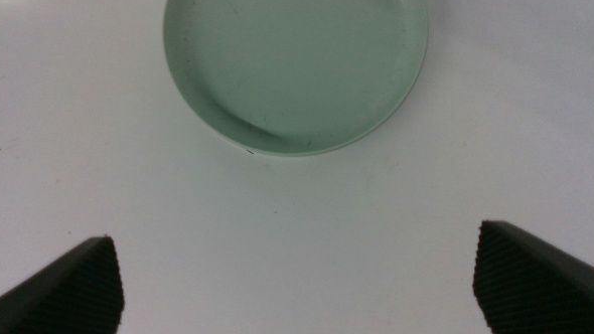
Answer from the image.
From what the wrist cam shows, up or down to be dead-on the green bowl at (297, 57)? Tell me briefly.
Up, in the camera frame.
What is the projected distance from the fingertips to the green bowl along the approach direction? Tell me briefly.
231 mm.
